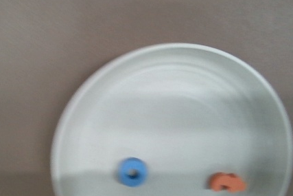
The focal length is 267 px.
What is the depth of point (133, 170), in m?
0.238
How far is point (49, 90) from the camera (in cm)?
22.6
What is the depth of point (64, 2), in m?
0.214
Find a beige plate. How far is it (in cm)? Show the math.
Pixel: (186, 87)
Edge pixels: (53, 186), (289, 119)
Size in pixels = √((289 - 53)² + (186 - 119)²) = 245 px
Real size ≈ 19.9 cm
Depth = focal length × real size / size in pixels = 267 × 19.9 / 245 = 21.7 cm
